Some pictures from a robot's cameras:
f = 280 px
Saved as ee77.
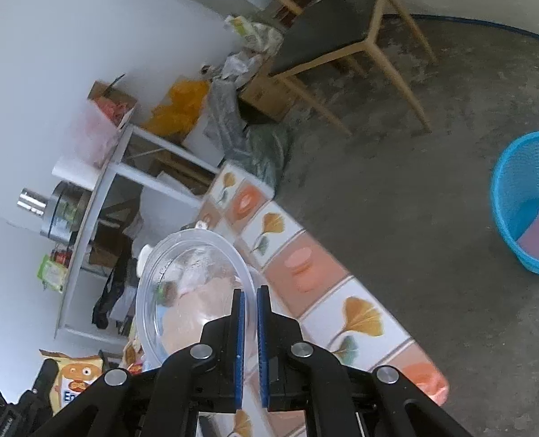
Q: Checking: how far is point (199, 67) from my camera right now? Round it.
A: 1.8 meters.
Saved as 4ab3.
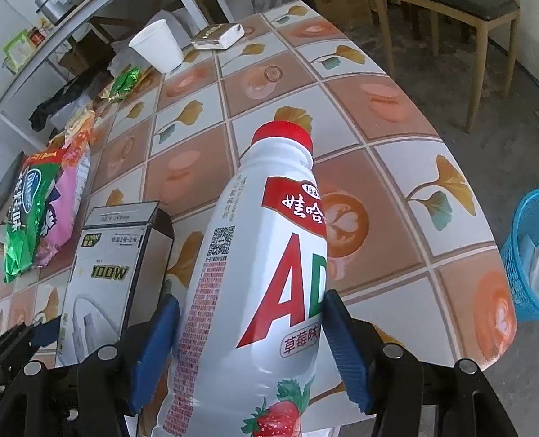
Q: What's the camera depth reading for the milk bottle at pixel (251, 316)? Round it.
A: 0.1 meters.
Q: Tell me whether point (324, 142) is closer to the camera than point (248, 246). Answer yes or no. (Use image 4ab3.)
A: No.
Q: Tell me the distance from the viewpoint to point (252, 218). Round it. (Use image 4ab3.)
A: 0.1 meters.
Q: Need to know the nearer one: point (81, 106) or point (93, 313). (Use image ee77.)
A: Point (81, 106).
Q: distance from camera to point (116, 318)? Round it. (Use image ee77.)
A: 1.4 meters.
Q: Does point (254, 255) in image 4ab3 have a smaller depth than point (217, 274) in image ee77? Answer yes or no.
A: Yes.
